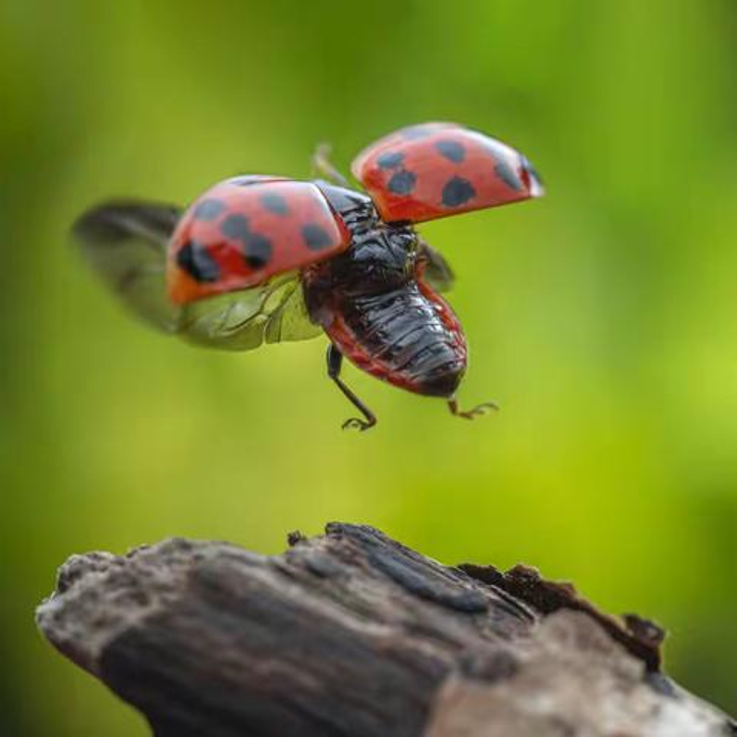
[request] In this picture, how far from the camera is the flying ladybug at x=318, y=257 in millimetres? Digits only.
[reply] 59
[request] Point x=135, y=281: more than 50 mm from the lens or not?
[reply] Yes
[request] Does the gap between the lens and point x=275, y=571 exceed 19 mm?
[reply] Yes
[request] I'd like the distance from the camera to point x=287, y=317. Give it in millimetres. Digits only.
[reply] 63
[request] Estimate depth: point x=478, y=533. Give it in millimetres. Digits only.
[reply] 86
